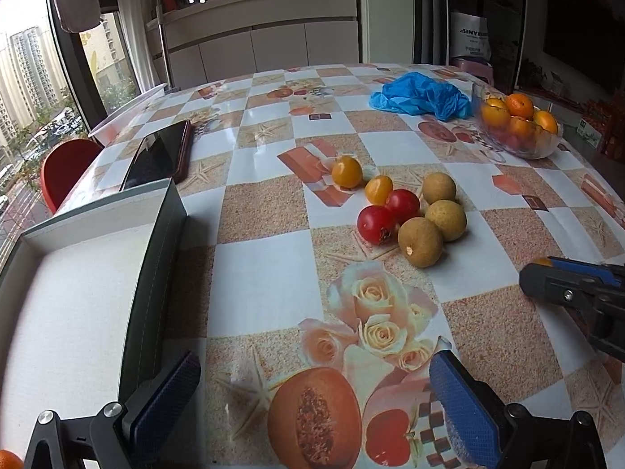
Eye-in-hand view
Estimate the red tomato @ (376, 222)'s real width, not how big it looks in the image. Roughly is fine.
22 mm
Work out which of the red tomato @ (376, 222) and the blue glove @ (414, 93) is closer to the camera.
the red tomato
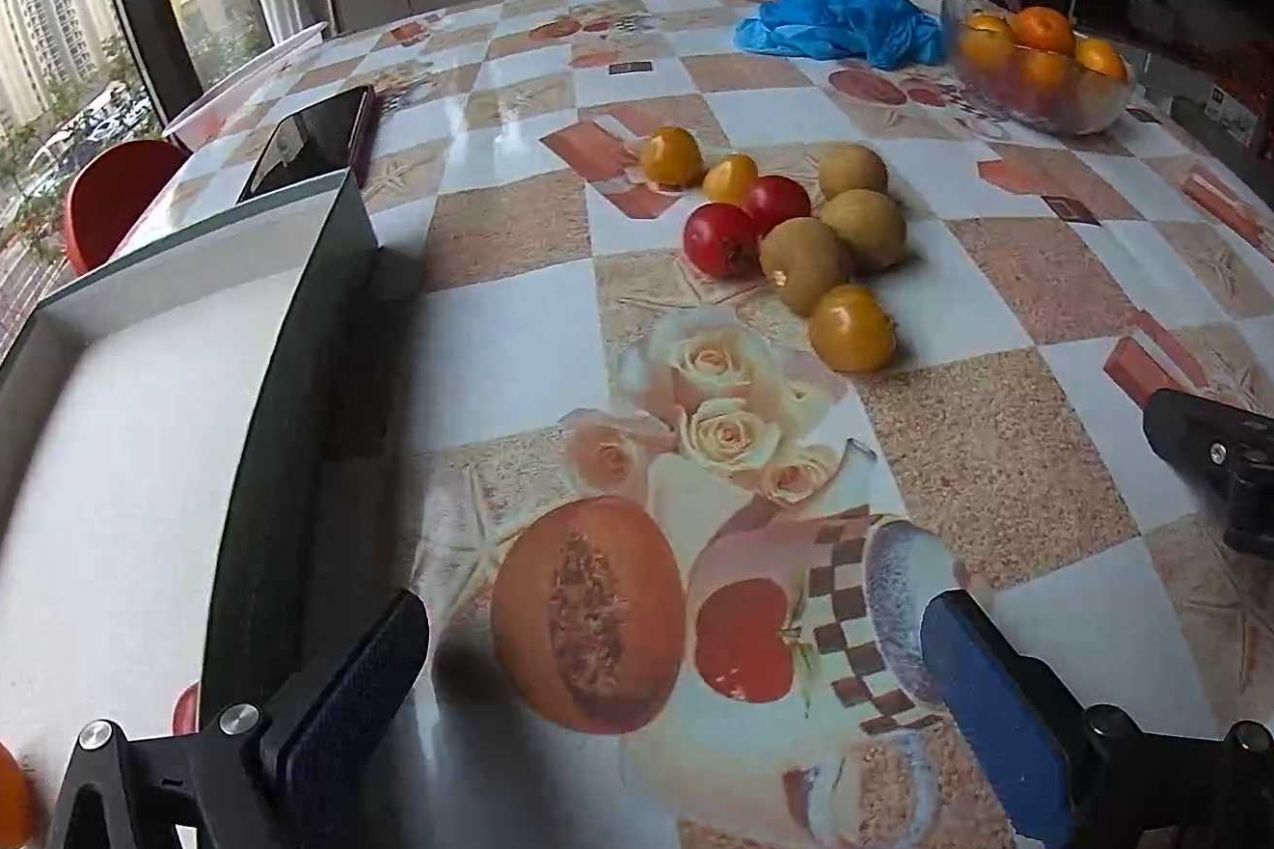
Work out which of the red tomato @ (721, 233) and the blue glove @ (828, 16) is closer to the camera.
the red tomato
